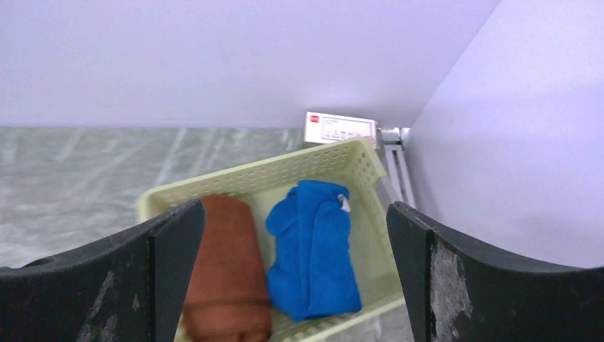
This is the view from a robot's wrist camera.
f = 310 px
<question>Please work out how wide the blue towel located at column 313, row 290 is. Round it. Reply in plain English.</question>
<answer>The width across the blue towel located at column 313, row 290 works out to 9 centimeters.</answer>
<question>Could you estimate how far the pale green basket is from the camera? Round it. Reply in plain English.</question>
<answer>From the look of it, the pale green basket is 46 centimeters from the camera.</answer>
<question>How far into the scene is the blue towel located at column 313, row 290, counting from the camera? Round it. Reply in plain English.</question>
<answer>The z-distance from the camera to the blue towel located at column 313, row 290 is 34 centimeters.</answer>
<question>Please tell me how long the blue towel located at column 313, row 290 is. Round it. Reply in plain English.</question>
<answer>The estimate for the length of the blue towel located at column 313, row 290 is 16 centimeters.</answer>
